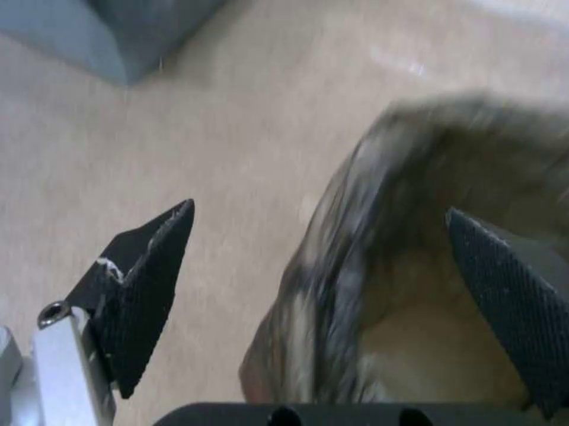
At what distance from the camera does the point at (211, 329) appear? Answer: About 35.7 centimetres.
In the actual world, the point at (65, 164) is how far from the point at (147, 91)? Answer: About 17.8 centimetres.
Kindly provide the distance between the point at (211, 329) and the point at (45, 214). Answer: About 27.9 centimetres.
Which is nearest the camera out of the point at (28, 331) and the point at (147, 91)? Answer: The point at (28, 331).
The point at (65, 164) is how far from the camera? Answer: About 45.9 centimetres.
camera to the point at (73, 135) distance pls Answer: About 49.1 centimetres.
